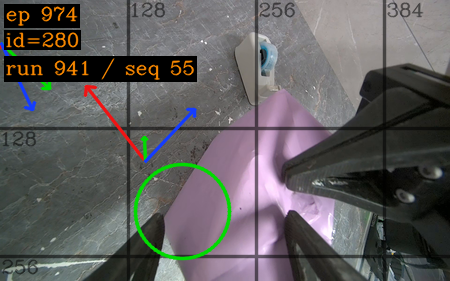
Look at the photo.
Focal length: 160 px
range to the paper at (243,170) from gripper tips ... 3.2 cm
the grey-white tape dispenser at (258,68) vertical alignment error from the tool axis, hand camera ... up by 6.0 cm
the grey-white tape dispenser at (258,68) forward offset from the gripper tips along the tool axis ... 23.4 cm
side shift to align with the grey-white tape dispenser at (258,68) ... right by 6.3 cm
